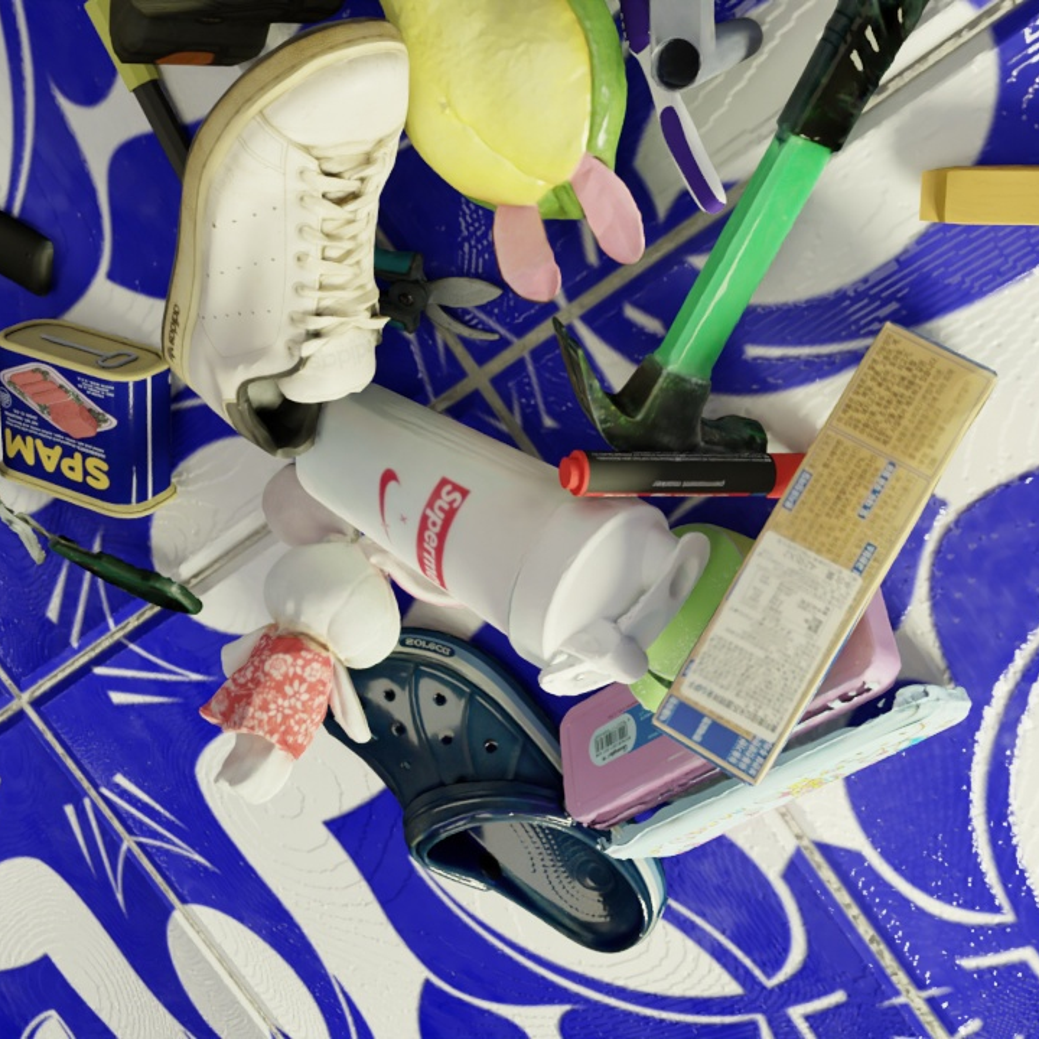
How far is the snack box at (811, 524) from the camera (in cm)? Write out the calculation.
Edge pixels: (942, 346), (706, 758)
Real span across the line of sight: about 21.3 cm
Span in pixels = sqrt((942 - 706)^2 + (758 - 346)^2) = 475 px
Focal length: about 1320 px
Depth = focal length * real span / span in pixels = 1320 * 21.3 / 475 = 59.2 cm
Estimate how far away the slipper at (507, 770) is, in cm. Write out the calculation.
Edge pixels: (400, 636), (636, 945)
Real span across the line of sight: about 22.9 cm
Span in pixels = sqrt((636 - 400)^2 + (945 - 636)^2) = 389 px
Depth = focal length * real span / span in pixels = 1320 * 22.9 / 389 = 77.7 cm
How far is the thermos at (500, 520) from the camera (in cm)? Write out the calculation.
Edge pixels: (317, 429), (662, 630)
Real span across the line of sight: about 20.3 cm
Span in pixels = sqrt((662 - 317)^2 + (630 - 429)^2) = 399 px
Depth = focal length * real span / span in pixels = 1320 * 20.3 / 399 = 67.2 cm
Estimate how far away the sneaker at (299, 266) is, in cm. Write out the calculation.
Edge pixels: (326, 24), (282, 458)
Real span across the line of sight: about 20.3 cm
Span in pixels = sqrt((326 - 282)^2 + (458 - 24)^2) = 436 px
Depth = focal length * real span / span in pixels = 1320 * 20.3 / 436 = 61.5 cm
